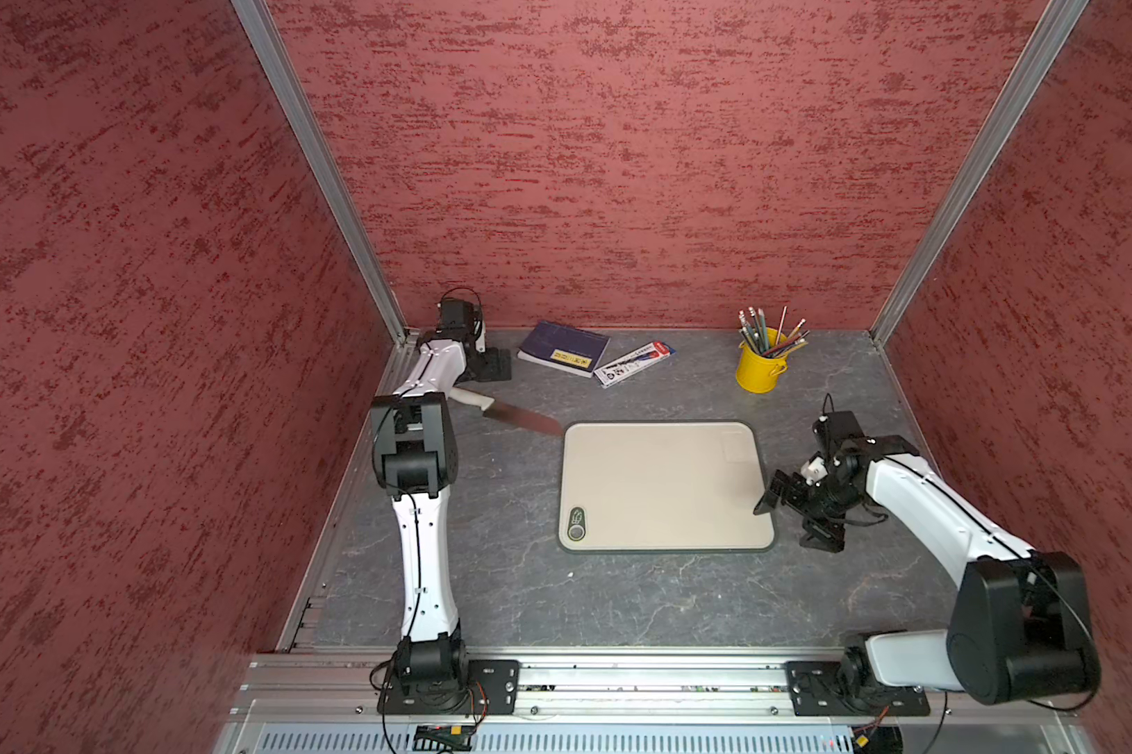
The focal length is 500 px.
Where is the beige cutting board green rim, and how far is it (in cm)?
(625, 487), 95.9 cm
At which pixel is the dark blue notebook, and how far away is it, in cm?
(576, 351), 117.9 cm
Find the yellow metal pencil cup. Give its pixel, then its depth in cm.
(758, 373), 107.1 cm
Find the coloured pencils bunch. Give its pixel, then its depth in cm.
(753, 328), 107.2 cm
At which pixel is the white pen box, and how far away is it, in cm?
(646, 356), 116.9 cm
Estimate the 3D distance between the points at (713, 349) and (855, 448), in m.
0.60
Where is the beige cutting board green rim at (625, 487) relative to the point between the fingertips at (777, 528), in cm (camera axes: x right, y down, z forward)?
-25.5, -4.5, 11.2
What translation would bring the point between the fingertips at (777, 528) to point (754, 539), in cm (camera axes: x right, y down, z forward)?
-2.6, 3.3, 4.9
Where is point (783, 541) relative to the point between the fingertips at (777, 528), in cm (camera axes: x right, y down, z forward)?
2.8, 4.0, 5.4
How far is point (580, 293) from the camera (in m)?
1.19
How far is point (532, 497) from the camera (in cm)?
95.6
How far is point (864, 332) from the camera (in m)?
1.25
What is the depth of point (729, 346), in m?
1.21
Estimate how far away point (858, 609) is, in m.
0.83
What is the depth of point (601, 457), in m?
1.01
